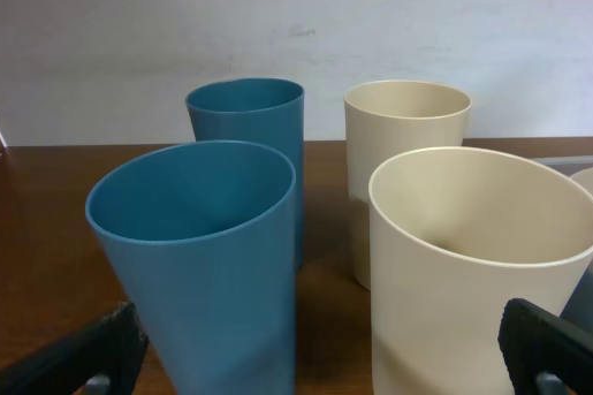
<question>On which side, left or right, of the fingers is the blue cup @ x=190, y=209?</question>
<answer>left</answer>
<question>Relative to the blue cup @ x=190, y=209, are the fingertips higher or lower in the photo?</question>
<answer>Lower.</answer>
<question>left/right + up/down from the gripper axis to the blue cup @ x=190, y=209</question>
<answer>Left: 75 millimeters, then down: 30 millimeters.</answer>
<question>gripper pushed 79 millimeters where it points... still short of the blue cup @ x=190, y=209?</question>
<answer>Yes.</answer>
